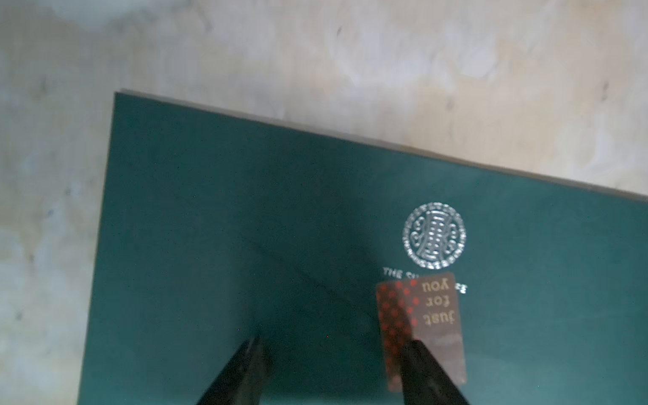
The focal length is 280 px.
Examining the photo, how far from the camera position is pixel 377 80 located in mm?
92

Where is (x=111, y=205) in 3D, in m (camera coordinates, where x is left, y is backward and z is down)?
(0.069, -0.096, 0.001)

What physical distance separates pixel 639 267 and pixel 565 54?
71 mm

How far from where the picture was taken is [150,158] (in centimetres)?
9.4

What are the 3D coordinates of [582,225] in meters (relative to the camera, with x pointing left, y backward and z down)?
(-0.085, -0.089, 0.007)

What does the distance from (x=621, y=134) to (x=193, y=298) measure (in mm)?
152

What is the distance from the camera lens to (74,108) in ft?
0.322

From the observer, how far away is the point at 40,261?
0.103 metres

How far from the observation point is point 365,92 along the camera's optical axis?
9.3cm

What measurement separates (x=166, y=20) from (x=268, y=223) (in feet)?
0.231

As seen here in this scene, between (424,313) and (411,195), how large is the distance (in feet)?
0.118

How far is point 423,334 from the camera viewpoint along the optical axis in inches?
3.63

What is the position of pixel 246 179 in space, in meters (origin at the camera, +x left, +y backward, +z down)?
(0.025, -0.094, -0.007)

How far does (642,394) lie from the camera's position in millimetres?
94

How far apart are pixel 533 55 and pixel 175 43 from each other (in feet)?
0.387

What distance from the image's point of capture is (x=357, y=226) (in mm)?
93

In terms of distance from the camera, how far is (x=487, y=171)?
0.090 metres

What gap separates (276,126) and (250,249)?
0.126 feet
